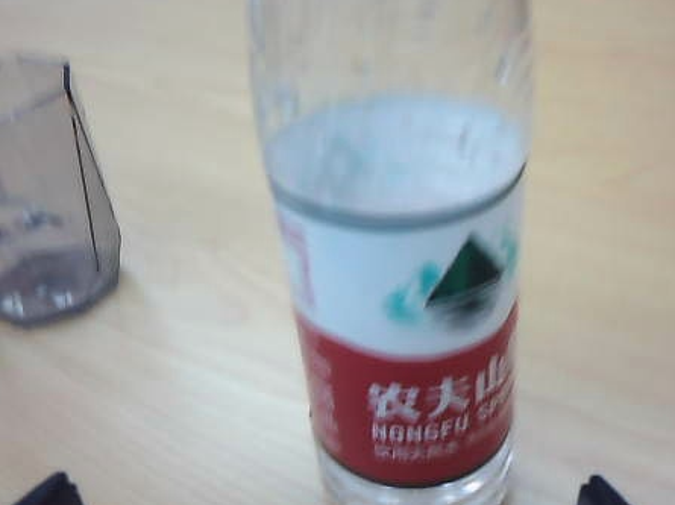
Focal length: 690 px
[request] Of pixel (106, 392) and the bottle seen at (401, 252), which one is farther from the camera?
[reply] pixel (106, 392)
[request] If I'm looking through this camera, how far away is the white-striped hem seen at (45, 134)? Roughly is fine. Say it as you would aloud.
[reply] not in the image
